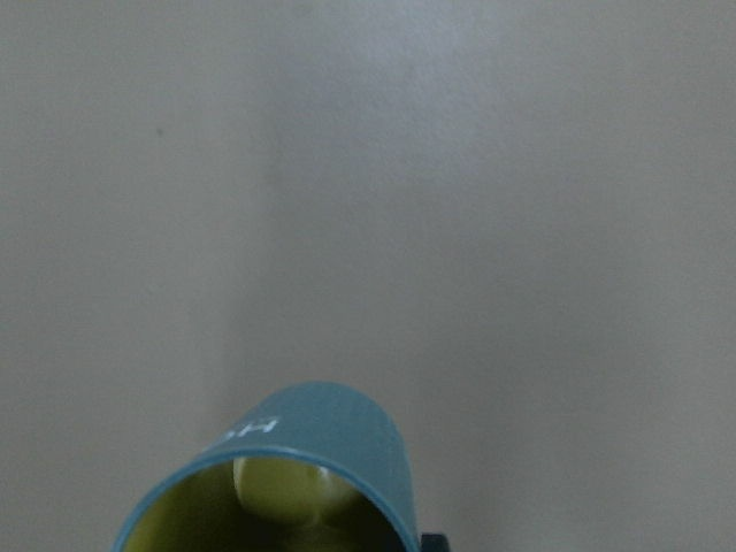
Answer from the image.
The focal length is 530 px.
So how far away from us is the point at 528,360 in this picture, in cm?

27.4 cm

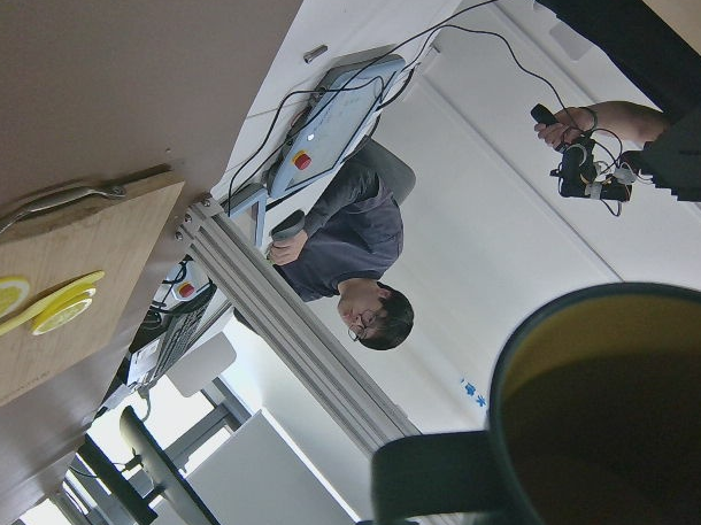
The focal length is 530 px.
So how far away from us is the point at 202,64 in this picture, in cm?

39.5 cm

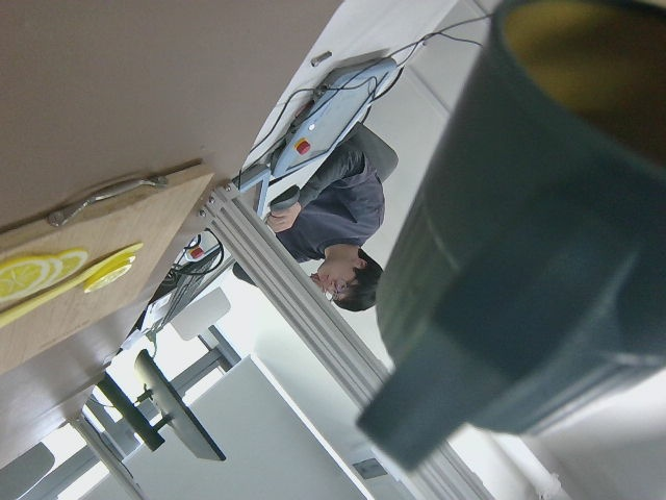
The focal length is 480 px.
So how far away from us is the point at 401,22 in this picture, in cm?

90.3 cm

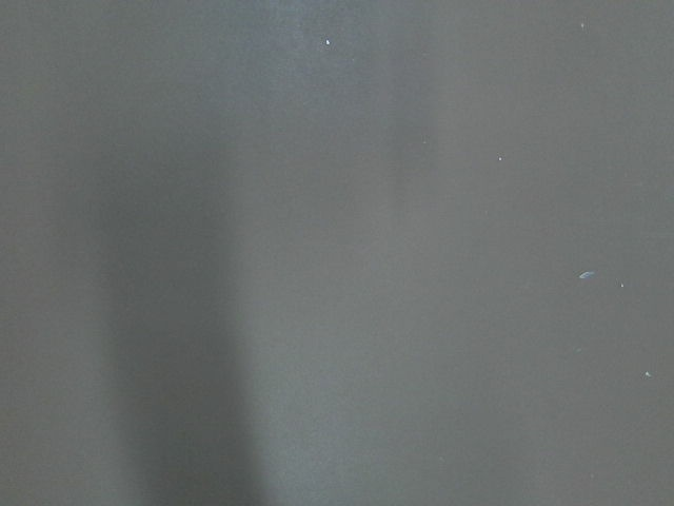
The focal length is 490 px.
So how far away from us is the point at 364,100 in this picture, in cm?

38.5 cm

